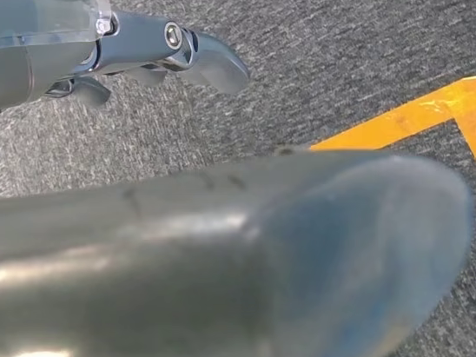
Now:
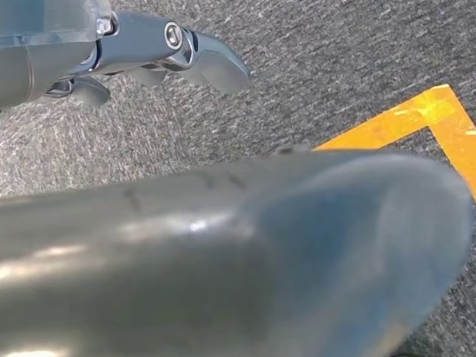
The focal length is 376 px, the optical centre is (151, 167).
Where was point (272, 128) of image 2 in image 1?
[289, 114]
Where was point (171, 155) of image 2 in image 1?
[180, 136]
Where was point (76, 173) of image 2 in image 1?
[77, 151]
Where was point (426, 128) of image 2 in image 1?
[452, 121]
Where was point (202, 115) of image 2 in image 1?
[216, 96]
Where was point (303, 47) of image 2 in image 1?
[328, 30]
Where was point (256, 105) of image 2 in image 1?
[274, 88]
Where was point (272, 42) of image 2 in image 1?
[295, 22]
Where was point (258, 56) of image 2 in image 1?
[279, 37]
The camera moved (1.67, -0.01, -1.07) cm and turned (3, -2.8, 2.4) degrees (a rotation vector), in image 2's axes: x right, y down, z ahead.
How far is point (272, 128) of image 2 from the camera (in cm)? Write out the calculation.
Same point in image 1: (289, 114)
Lens distortion: small
Without the rotation = (289, 114) rotated by (-3, 2.8, -2.4) degrees = (307, 127)
Shift in x = 307 - 272 = 35 px
Pixels from centre = 307 - 151 = 156 px
Depth = (focal length * move right - pixels from centre * move ahead) / shift = (376 * 1.67 - 156 * (-1.07)) / 35 = (627.92 - (-166.92)) / 35 = 794.84 / 35 = 22.7 cm
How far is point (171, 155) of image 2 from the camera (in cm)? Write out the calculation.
Same point in image 1: (180, 136)
Lens distortion: small
Without the rotation = (180, 136) rotated by (-3, 2.8, -2.4) degrees = (198, 154)
Shift in x = 198 - 171 = 27 px
Pixels from centre = 198 - 151 = 47 px
Depth = (focal length * move right - pixels from centre * move ahead) / shift = (376 * 1.67 - 47 * (-1.07)) / 27 = (627.92 - (-50.29)) / 27 = 678.21 / 27 = 25.1 cm
